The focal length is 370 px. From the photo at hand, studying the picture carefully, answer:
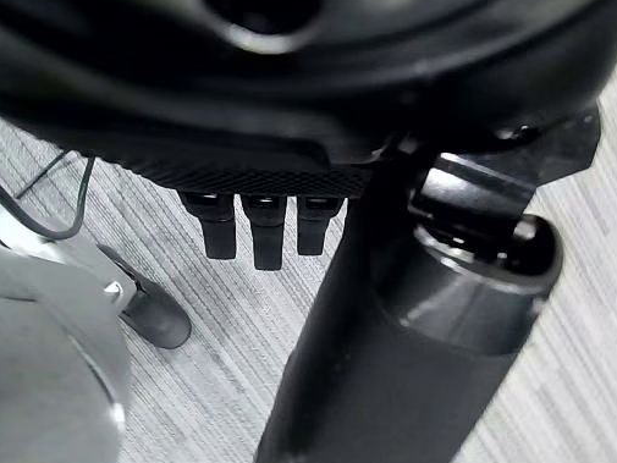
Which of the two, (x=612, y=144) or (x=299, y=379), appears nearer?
(x=299, y=379)

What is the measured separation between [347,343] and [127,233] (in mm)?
558

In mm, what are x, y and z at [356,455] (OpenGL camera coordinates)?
(9, -44, -70)

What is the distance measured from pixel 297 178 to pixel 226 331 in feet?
1.812

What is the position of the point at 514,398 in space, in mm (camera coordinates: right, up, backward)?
(433, -351, -751)

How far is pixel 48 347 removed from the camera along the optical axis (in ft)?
0.528

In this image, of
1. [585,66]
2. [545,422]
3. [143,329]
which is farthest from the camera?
[545,422]

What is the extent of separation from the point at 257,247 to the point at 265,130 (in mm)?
106

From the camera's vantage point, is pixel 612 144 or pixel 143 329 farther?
pixel 612 144

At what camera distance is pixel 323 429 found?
2.78 inches

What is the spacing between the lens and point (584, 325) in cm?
79.8

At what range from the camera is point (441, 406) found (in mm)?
63

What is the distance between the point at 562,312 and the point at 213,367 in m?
0.727

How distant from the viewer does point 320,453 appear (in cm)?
7.2

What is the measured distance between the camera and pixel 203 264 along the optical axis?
57.6 centimetres

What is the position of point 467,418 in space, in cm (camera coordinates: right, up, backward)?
(3.0, -3.5, -6.7)

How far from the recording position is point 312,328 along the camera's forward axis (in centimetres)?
7.8

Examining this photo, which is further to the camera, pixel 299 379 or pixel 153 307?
pixel 153 307

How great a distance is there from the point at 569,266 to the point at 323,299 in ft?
2.942

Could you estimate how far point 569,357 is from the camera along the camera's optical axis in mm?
789

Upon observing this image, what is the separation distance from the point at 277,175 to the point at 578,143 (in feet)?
0.177

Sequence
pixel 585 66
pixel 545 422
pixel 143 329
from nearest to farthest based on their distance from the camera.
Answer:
pixel 585 66
pixel 143 329
pixel 545 422

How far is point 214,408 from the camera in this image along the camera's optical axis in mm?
585
